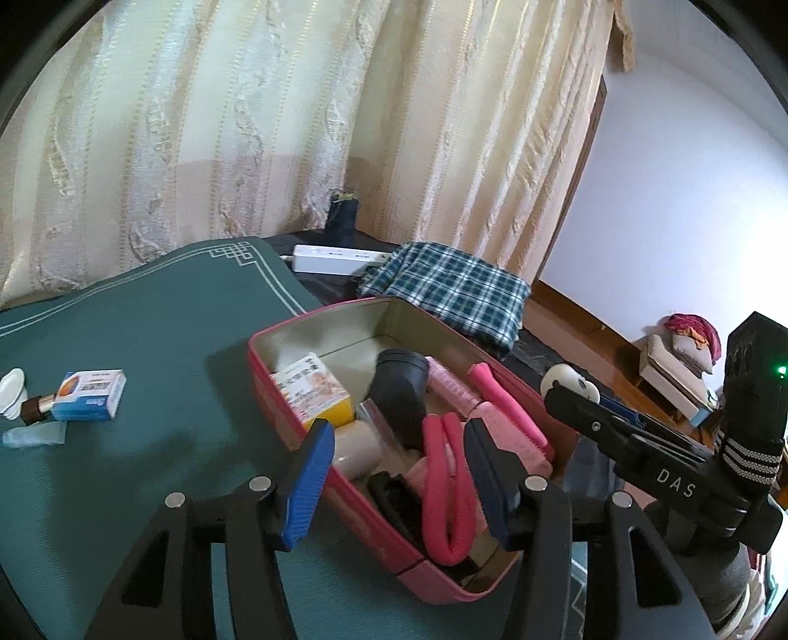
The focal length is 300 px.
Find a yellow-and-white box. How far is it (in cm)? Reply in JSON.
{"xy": [314, 389], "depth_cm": 20.5}
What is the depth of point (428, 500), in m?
0.168
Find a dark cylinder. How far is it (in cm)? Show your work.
Position in the image: (398, 389)
Endpoints: (393, 433), (401, 348)
Size in pixels = sqrt((401 - 393)^2 + (433 - 348)^2) = 85 px
Real size: about 7.2 cm
Depth = focal length * real size / size in pixels = 300 * 7.2 / 85 = 25.4 cm
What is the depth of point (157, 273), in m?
0.339
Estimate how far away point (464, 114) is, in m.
0.542
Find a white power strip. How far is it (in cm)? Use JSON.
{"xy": [334, 258], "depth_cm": 44.6}
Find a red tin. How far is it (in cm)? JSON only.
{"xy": [273, 393], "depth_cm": 19.6}
